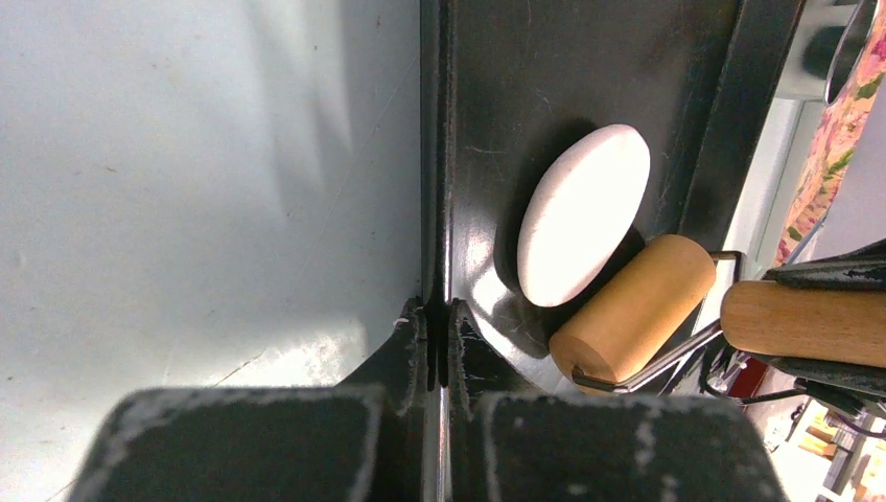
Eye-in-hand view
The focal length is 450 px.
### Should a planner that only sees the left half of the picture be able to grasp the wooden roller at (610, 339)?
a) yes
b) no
b

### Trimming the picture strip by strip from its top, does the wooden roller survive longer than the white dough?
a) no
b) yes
b

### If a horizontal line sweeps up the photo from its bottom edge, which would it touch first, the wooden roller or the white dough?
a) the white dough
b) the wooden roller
b

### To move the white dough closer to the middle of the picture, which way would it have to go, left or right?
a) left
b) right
a

